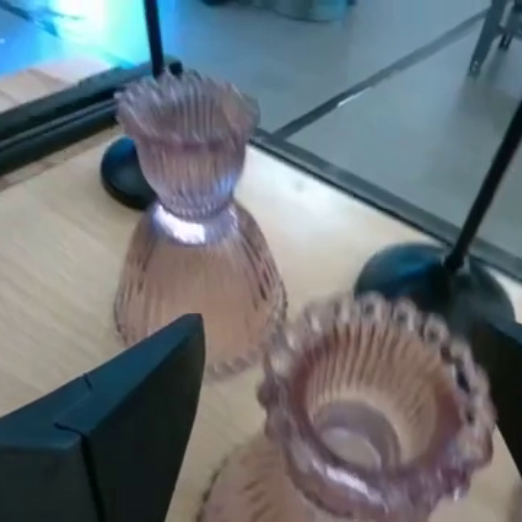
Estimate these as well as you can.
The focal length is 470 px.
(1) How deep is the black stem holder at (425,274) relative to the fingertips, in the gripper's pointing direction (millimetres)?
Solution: It's 83 mm.
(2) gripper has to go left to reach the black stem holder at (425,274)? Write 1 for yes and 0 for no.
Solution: 0
